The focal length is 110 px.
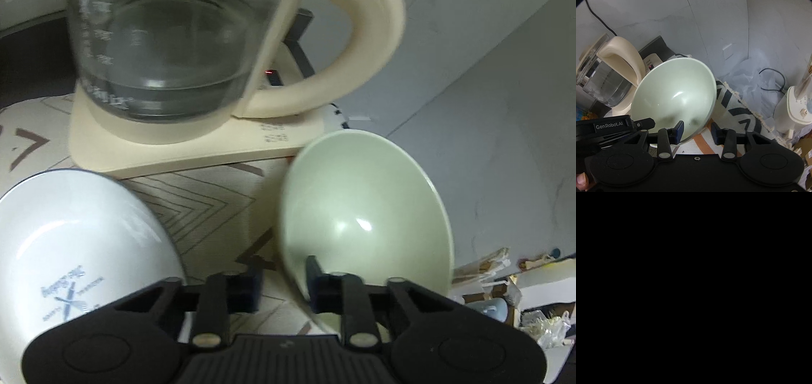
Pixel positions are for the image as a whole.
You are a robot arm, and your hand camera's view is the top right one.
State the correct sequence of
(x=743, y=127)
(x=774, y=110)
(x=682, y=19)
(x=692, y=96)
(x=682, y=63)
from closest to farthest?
(x=743, y=127) → (x=682, y=63) → (x=692, y=96) → (x=682, y=19) → (x=774, y=110)

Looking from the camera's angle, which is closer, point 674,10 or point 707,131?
point 707,131

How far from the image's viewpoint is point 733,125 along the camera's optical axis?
172 millimetres

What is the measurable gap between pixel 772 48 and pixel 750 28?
0.195 metres

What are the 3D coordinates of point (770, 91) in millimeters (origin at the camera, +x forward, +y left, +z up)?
(645, -515, 43)

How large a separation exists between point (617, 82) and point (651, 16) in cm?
25.7

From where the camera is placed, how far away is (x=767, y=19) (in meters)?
0.398

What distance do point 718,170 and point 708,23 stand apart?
1.752 ft

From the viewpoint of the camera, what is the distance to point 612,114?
28.9cm

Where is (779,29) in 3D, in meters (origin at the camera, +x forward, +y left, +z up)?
(0.381, -0.449, 0.372)

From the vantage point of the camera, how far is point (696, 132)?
0.397ft

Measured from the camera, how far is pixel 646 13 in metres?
0.258

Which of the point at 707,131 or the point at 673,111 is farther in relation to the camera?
the point at 673,111

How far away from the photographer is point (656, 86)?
0.206 m

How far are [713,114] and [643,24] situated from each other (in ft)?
1.181

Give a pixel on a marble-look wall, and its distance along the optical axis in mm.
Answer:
(708, 29), 448 mm

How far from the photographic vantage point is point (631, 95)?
0.786 feet

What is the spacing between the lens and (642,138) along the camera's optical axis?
72 mm
